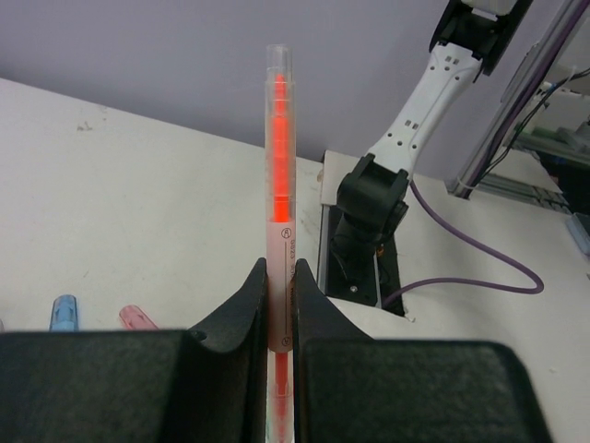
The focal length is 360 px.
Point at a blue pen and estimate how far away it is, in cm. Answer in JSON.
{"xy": [64, 314], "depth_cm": 35.9}
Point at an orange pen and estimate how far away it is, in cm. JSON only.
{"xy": [275, 85], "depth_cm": 10.3}
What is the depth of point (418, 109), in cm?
45.0
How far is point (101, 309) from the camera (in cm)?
38.5
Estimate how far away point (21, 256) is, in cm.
41.1
